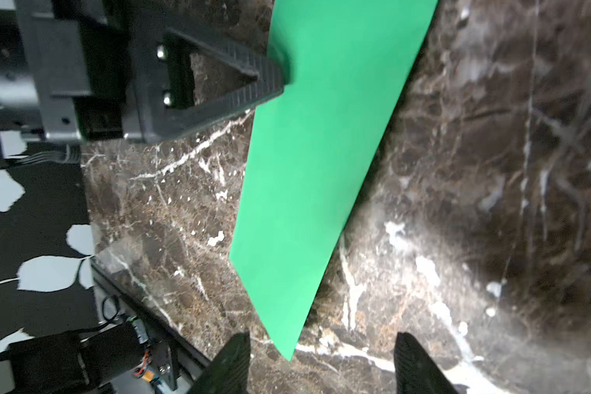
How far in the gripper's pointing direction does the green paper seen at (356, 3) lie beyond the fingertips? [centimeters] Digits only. 9.9
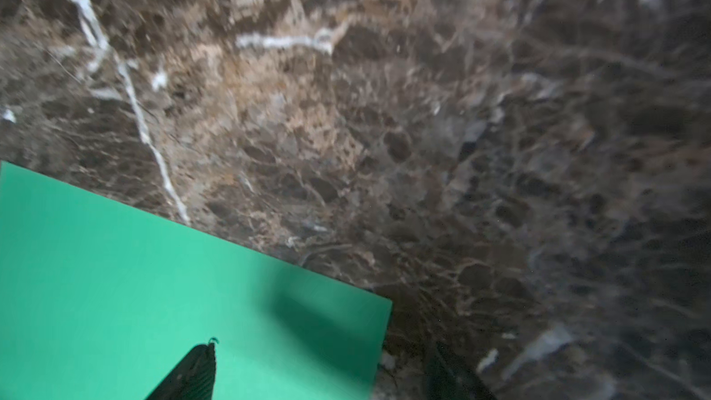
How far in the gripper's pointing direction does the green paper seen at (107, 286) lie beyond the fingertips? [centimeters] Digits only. 4.1
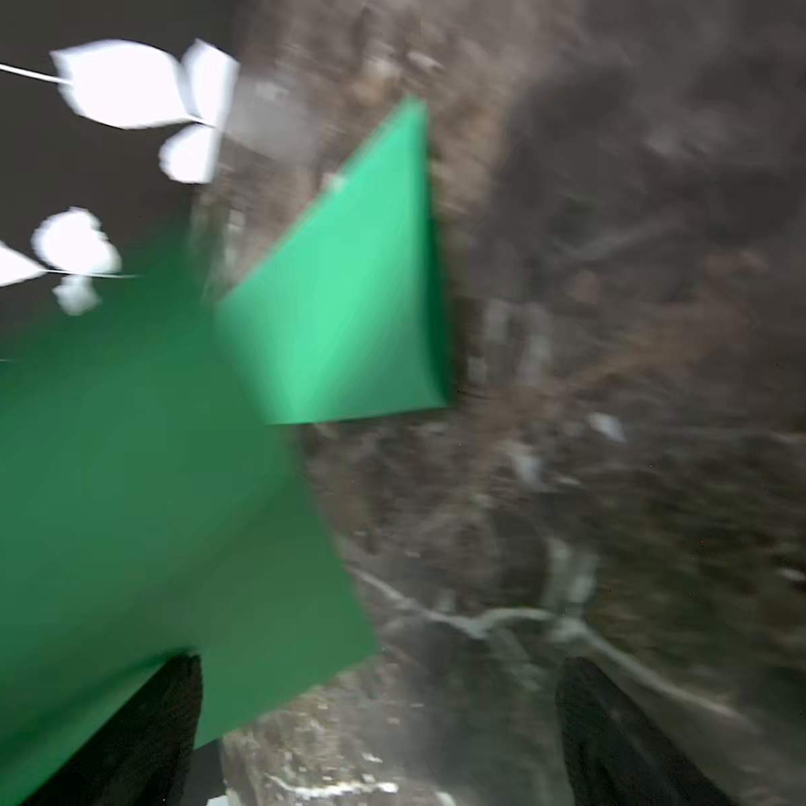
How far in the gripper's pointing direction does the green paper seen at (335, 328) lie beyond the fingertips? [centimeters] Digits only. 16.8
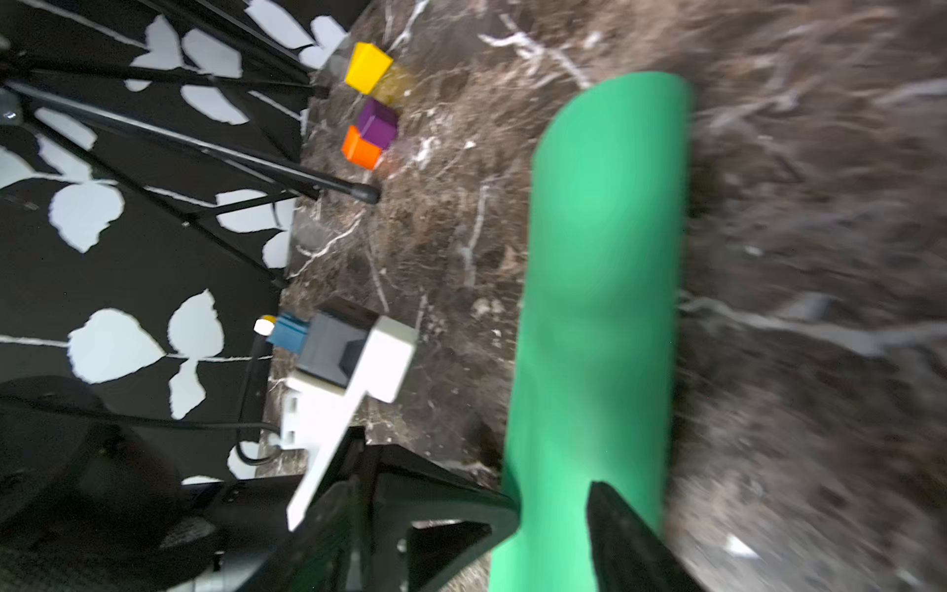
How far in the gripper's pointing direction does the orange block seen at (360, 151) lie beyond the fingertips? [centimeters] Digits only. 31.6
